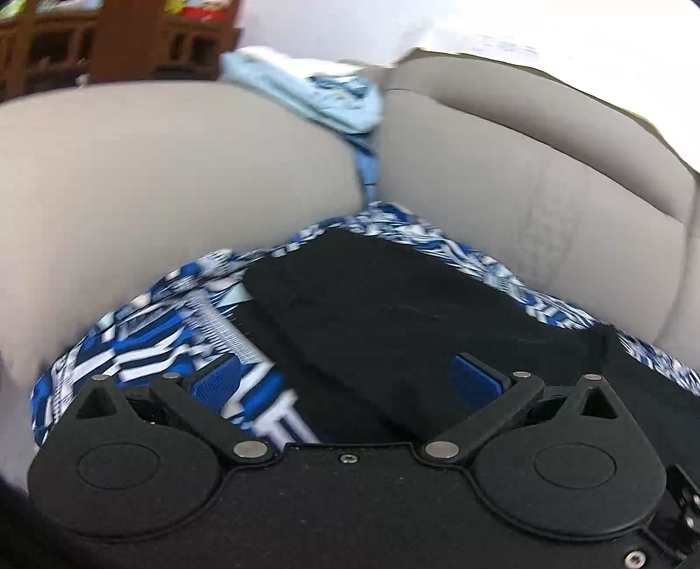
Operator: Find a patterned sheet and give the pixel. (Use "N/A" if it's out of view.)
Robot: (145, 350)
